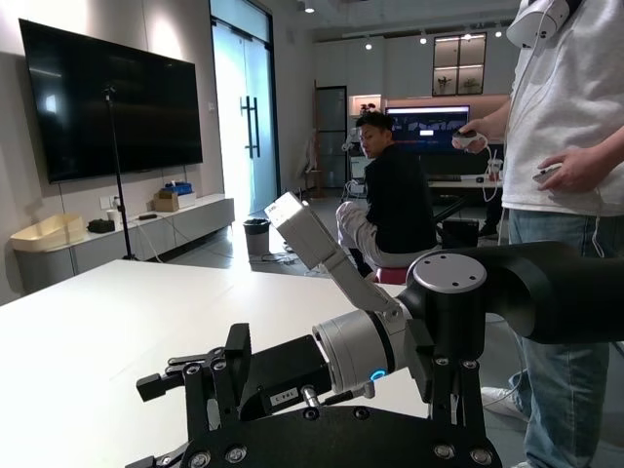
The surface at (157, 106) and the surface at (603, 16): which is further from the camera?

surface at (157, 106)

Judging by depth only, is the surface at (97, 116) nearer to the viewer than the surface at (407, 89)? Answer yes or no.

Yes

Any idea how far the surface at (157, 106) is from the surface at (590, 179) (m)? Just the number.

3.39

Give me the range from the camera to the surface at (351, 42). Give it in m. Just the number.

6.00

The surface at (590, 179) further away than the surface at (165, 161)? Answer yes or no.

No

